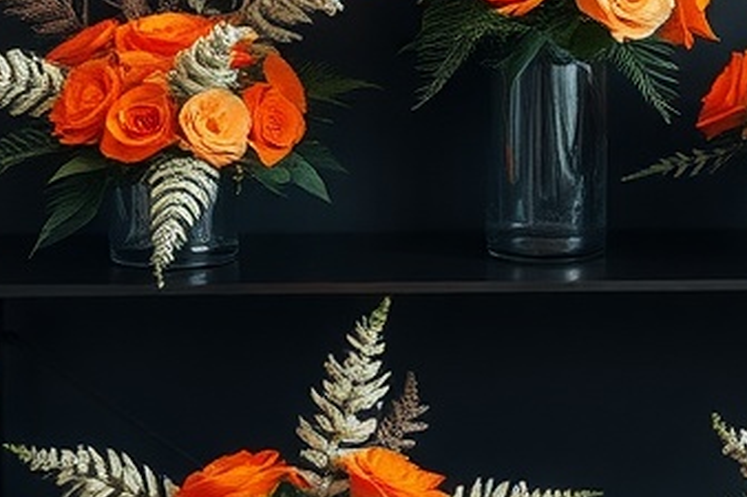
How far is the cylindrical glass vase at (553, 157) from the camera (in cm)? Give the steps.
Edges: (546, 54), (545, 261)
Actual size ≈ 22.6 cm
Size in pixels = √((546 − 545)² + (261 − 54)²) = 207 px
Focal length ≈ 2060 px
Depth = focal length × actual size / size in pixels = 2060 × 22.6 / 207 = 224.9 cm
